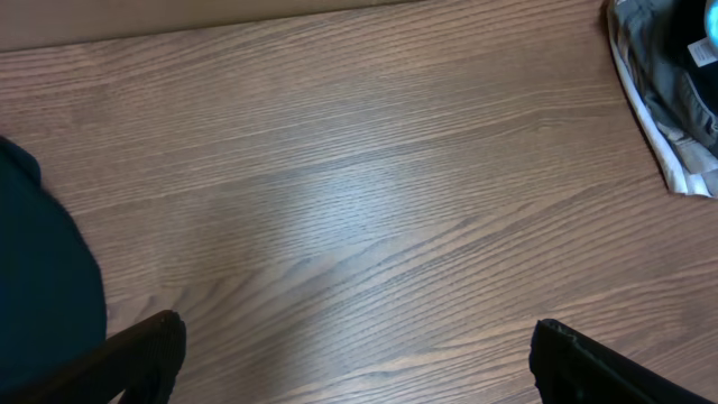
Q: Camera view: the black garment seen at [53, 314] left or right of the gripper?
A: Pretty sure it's left.
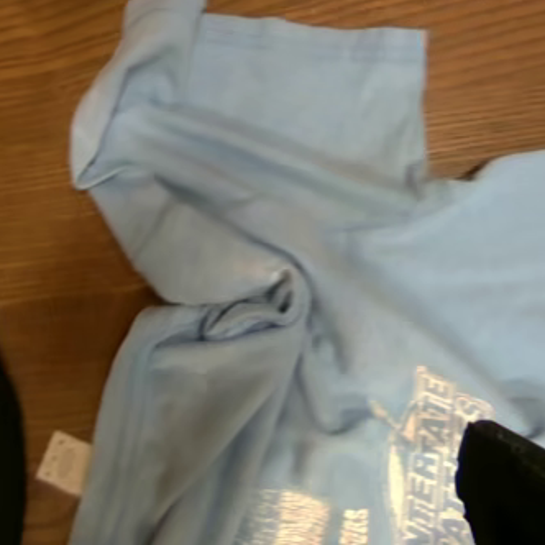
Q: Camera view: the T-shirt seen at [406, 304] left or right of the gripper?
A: Pretty sure it's right.
